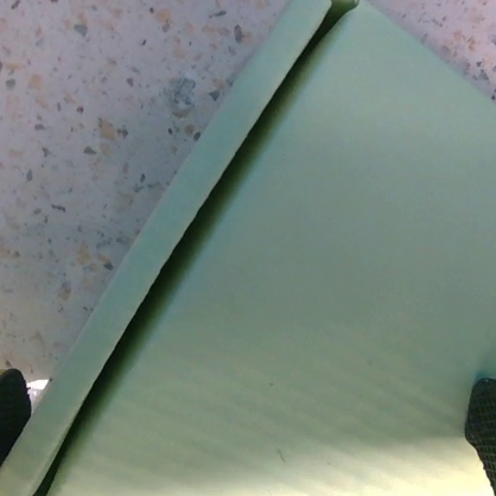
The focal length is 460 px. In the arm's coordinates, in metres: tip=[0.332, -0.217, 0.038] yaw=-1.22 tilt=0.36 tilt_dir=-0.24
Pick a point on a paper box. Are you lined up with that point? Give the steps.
Paper box: pixel (339, 275)
Where the gripper would land: (250, 396)
Offset right in the image: about 0.014 m
Offset up in the image: about 0.027 m
Image right, in the arm's axes = (cos(yaw), sin(yaw)) = (cos(-1.22), sin(-1.22)) = (0.344, -0.939)
Image up, in the arm's axes = (-sin(yaw), cos(yaw)) = (0.939, 0.344)
Move = offset right * image right + offset up * image up = 0.014 * (0.344, -0.939) + 0.027 * (0.939, 0.344) = (0.030, -0.004) m
Target = tip + move = (0.332, -0.217) + (0.030, -0.004) = (0.362, -0.221) m
Distance to move = sqrt(0.030^2 + (-0.004)^2) = 0.030 m
Lined up (within 0.02 m)? 0.030 >= 0.02, so no
